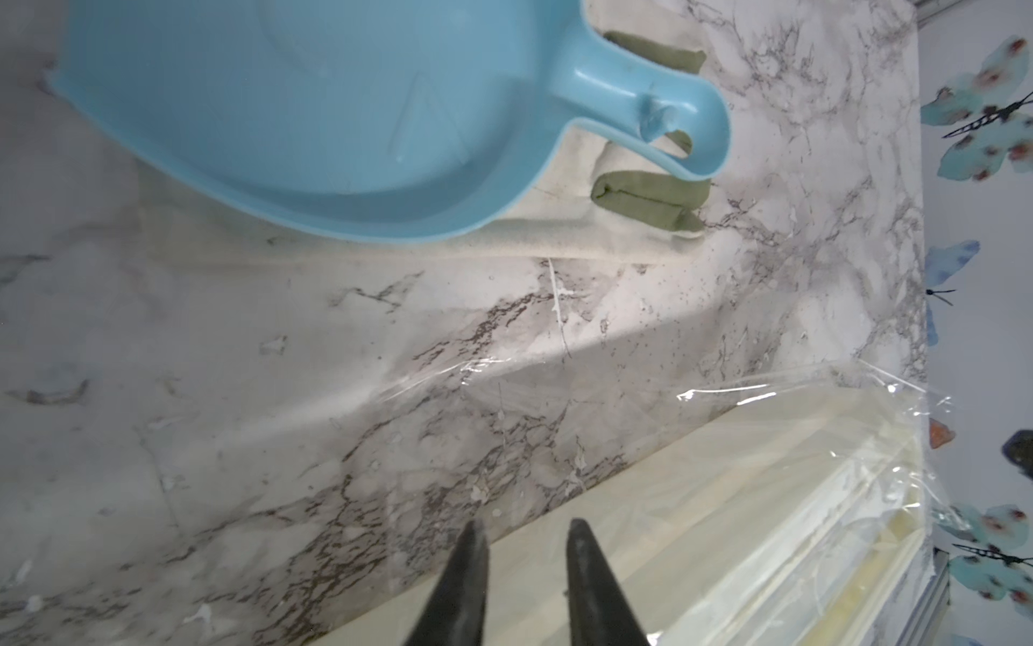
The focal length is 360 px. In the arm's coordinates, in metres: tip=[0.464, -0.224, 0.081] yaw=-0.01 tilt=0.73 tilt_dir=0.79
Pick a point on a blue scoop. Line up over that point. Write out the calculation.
Blue scoop: at (360, 119)
Going straight down, the gripper lands at: (441, 466)
Gap right in the picture ≈ -0.034 m
Gap up in the picture ≈ 0.117 m
Picture right, in the arm's axes = (cos(yaw), sin(yaw)) = (cos(-0.01), sin(-0.01)) = (1.000, -0.010)
Picture up, in the arm's axes = (-sin(yaw), cos(yaw)) = (0.010, 1.000)
Move = gap right · picture right + gap up · picture up = -0.034 · (1.000, -0.010) + 0.117 · (0.010, 1.000) = (-0.033, 0.117) m
Target = tip + move = (0.464, -0.224) + (-0.033, 0.117) = (0.431, -0.107) m
Distance to move = √((-0.033)² + 0.117²) = 0.122 m
Lined up before moving (within 0.02 m)? 0.122 ≥ 0.02, so no
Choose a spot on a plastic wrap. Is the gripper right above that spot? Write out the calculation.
Plastic wrap: at (740, 568)
Going straight down, the gripper lands at: (441, 466)
Gap right in the picture ≈ 0.078 m
Gap up in the picture ≈ -0.025 m
Picture right, in the arm's axes = (cos(yaw), sin(yaw)) = (cos(-0.01), sin(-0.01)) = (1.000, -0.010)
Picture up, in the arm's axes = (-sin(yaw), cos(yaw)) = (0.010, 1.000)
Move = gap right · picture right + gap up · picture up = 0.078 · (1.000, -0.010) + (-0.025) · (0.010, 1.000) = (0.078, -0.026) m
Target = tip + move = (0.464, -0.224) + (0.078, -0.026) = (0.542, -0.250) m
Distance to move = √(0.078² + (-0.026)²) = 0.082 m
Lined up (within 0.02 m)? 0.082 ≥ 0.02, so no
